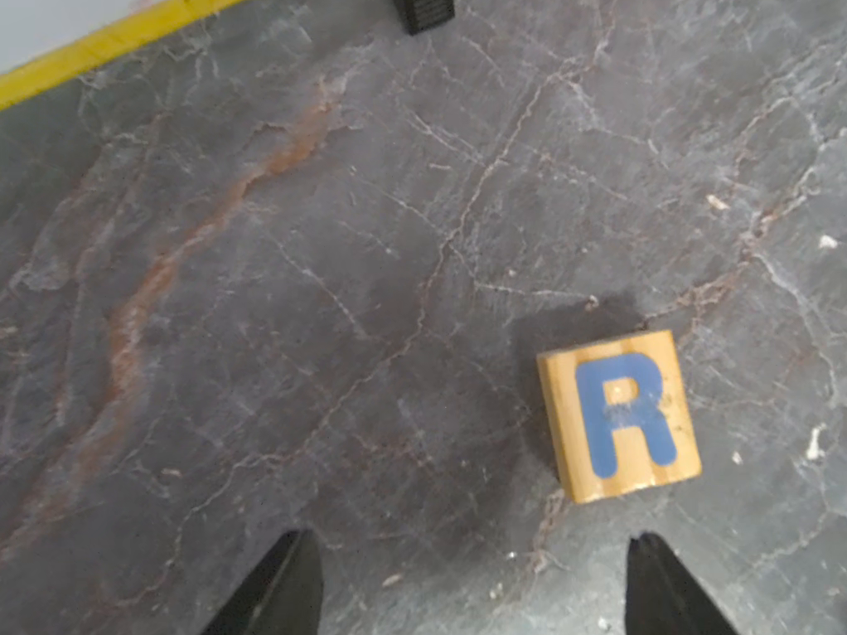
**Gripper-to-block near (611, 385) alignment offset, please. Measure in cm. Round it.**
3 cm right, 1 cm up.

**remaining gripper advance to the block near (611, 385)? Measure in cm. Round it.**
3 cm.

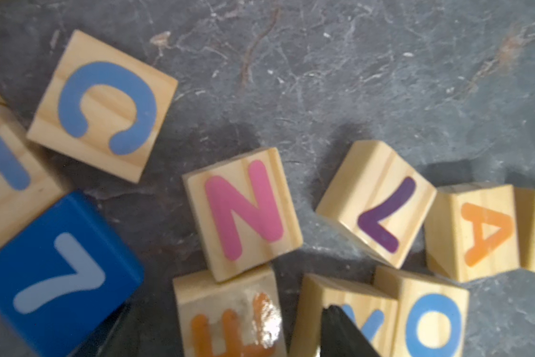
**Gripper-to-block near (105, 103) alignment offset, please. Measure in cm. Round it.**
3 cm left, 6 cm up.

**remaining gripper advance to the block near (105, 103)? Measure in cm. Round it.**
2 cm.

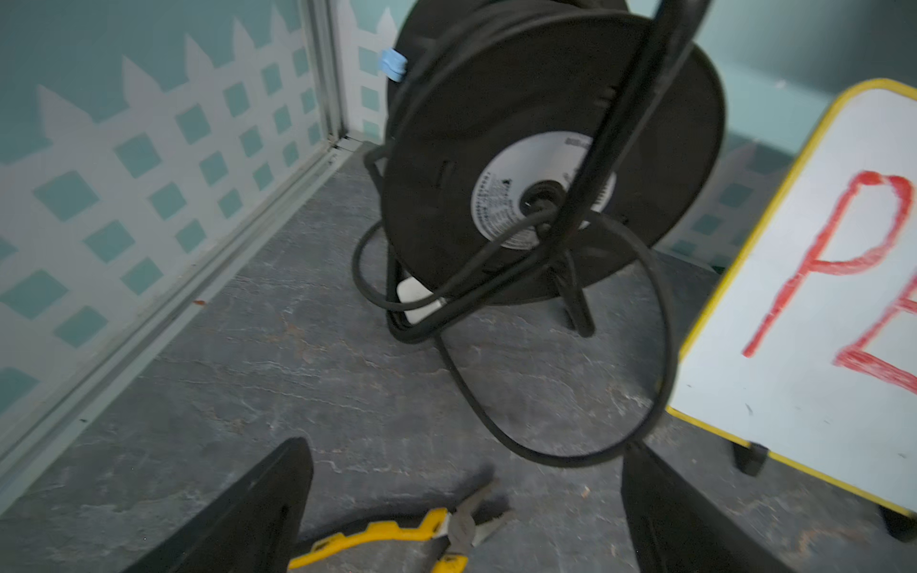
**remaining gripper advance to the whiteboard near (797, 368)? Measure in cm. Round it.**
15 cm.

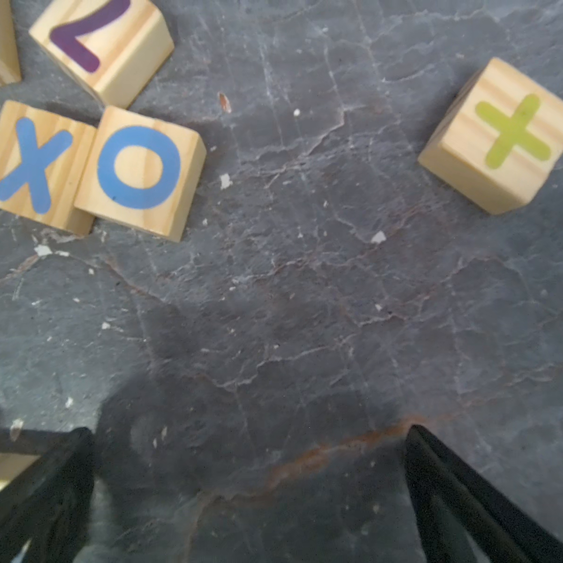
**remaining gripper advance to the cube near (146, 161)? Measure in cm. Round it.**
3 cm.

